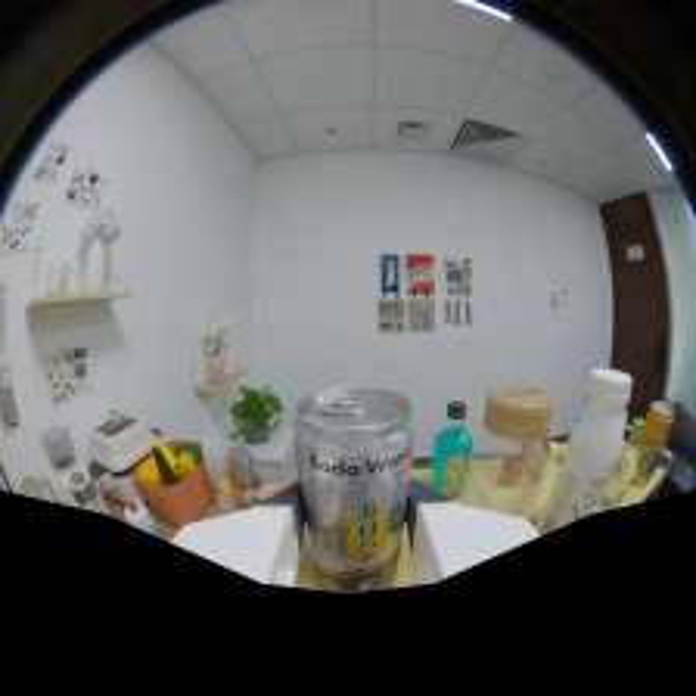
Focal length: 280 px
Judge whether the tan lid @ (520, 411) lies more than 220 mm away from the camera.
no
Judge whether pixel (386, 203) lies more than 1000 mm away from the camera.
yes
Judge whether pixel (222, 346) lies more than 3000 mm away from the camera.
no
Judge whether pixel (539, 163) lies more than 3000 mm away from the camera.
no
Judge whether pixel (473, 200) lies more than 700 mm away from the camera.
yes
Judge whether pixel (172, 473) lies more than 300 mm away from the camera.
yes
